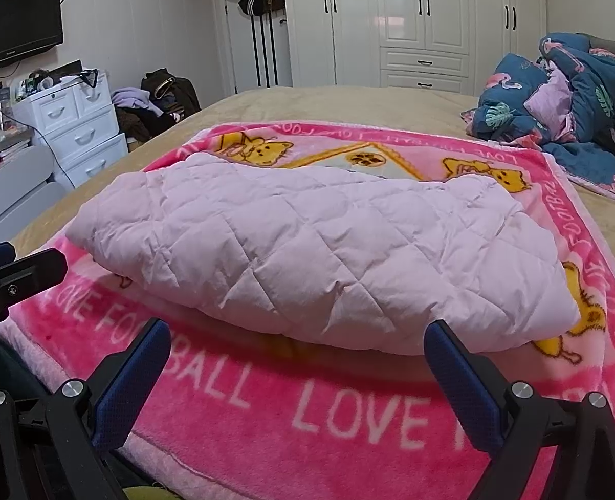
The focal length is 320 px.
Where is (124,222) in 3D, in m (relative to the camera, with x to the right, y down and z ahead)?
(-0.214, -0.030, 0.321)

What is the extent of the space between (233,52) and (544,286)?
3730 mm

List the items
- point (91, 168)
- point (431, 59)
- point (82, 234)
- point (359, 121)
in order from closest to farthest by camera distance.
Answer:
point (82, 234) < point (359, 121) < point (91, 168) < point (431, 59)

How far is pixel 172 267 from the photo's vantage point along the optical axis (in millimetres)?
289

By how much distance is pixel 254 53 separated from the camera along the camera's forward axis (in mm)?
2969

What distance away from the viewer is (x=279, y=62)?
2987 mm

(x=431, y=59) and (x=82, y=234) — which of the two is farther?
(x=431, y=59)

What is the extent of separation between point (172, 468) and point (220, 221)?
0.243 m

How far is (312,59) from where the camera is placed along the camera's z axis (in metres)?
2.395

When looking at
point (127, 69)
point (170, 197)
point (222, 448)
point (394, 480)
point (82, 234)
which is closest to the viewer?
point (394, 480)

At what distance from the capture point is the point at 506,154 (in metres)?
0.722

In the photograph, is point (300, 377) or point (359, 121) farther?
point (359, 121)

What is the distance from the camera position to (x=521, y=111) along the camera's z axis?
0.764 m

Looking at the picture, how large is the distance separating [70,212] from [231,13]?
10.709ft

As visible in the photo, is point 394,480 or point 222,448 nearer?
point 394,480

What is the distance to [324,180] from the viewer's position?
0.416 m

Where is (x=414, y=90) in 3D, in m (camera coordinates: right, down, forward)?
(0.633, -0.919, 1.583)

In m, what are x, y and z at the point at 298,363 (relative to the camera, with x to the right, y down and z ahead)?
(-0.008, 0.112, 0.295)

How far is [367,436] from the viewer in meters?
0.229

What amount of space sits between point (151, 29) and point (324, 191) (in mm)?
2687

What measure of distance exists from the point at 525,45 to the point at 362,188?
287.4 cm

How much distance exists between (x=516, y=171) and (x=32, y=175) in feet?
5.934

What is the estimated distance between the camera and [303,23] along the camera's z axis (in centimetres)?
219.1
